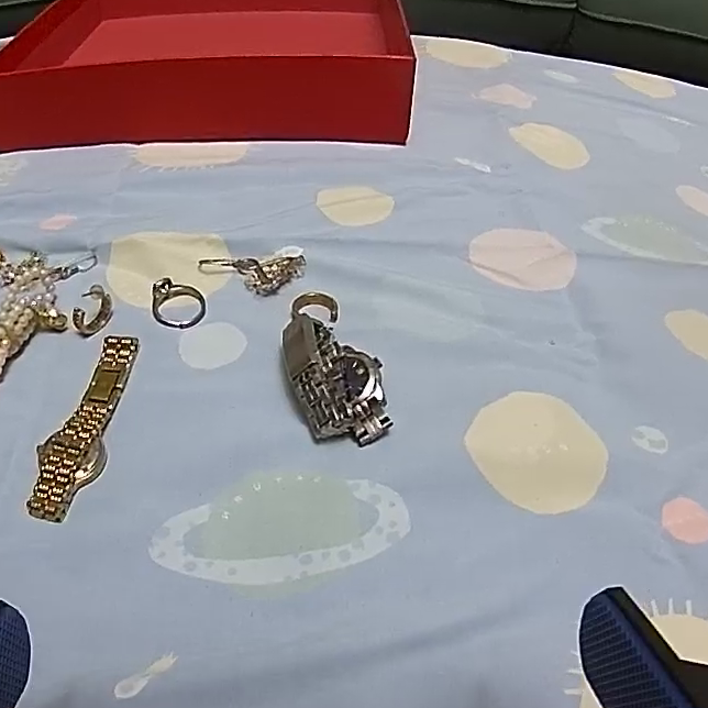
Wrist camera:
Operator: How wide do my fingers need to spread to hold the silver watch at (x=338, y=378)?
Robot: 2.9 cm
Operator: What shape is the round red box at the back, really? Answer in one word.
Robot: Rectangular
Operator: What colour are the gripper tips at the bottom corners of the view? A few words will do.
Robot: Dark blue and black
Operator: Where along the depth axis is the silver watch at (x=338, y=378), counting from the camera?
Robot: 21.8 cm
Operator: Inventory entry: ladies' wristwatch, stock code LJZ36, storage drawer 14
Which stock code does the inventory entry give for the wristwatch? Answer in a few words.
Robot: Stock code LJZ36
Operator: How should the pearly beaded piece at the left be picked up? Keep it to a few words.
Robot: Gently, without pulling the beads
